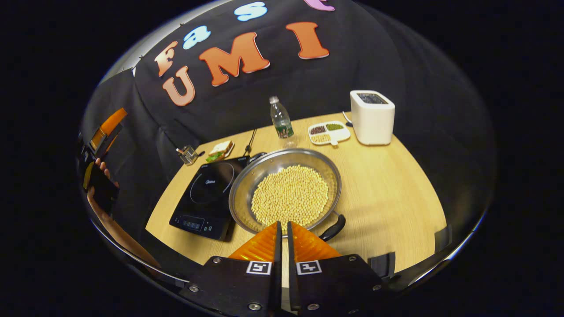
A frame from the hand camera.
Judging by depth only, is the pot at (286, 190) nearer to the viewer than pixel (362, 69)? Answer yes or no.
Yes.
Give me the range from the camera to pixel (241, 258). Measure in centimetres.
I'd say 7.3 centimetres.
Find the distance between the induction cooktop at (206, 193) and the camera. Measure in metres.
The induction cooktop at (206, 193) sits about 0.365 metres away.
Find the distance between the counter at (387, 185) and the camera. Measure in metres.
0.271 metres, roughly.
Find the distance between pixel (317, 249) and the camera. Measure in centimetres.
Around 8.5 centimetres.
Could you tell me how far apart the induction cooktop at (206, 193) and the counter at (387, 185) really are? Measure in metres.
Roughly 0.491 metres in a straight line.
